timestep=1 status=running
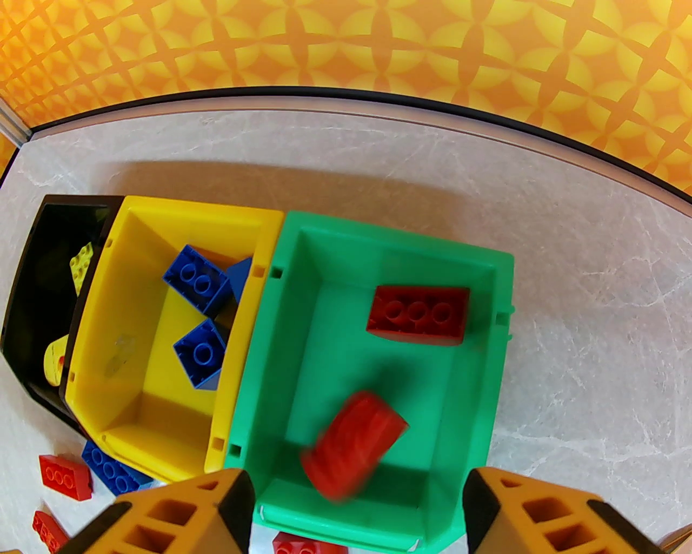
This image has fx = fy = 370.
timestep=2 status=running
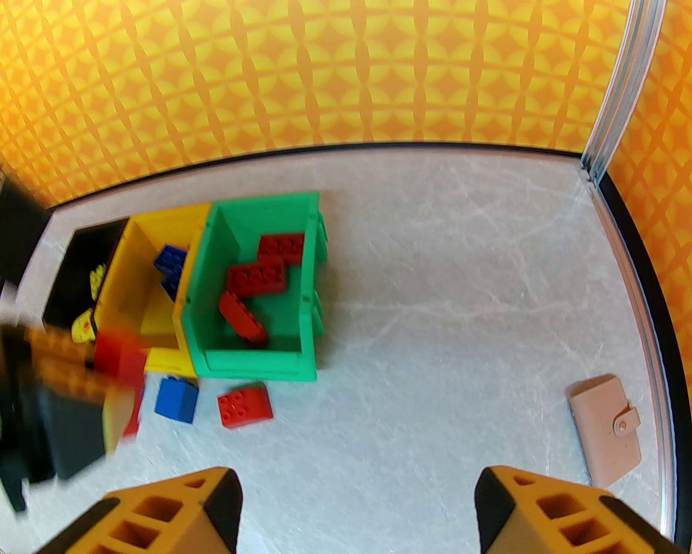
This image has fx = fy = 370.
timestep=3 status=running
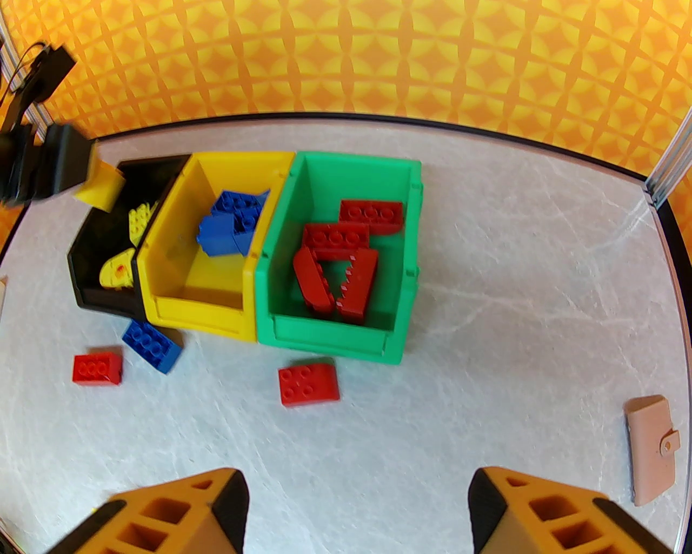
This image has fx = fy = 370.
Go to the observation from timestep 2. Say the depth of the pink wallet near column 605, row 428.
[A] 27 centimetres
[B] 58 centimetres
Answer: [A]
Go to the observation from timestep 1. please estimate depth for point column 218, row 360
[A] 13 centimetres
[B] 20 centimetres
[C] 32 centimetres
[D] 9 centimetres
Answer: [B]
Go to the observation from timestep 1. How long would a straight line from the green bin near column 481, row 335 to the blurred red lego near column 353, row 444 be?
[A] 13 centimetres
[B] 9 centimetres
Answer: [B]
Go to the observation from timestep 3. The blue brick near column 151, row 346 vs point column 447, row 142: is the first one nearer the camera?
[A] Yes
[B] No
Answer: [A]
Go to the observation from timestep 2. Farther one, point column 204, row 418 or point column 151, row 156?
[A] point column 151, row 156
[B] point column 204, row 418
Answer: [A]
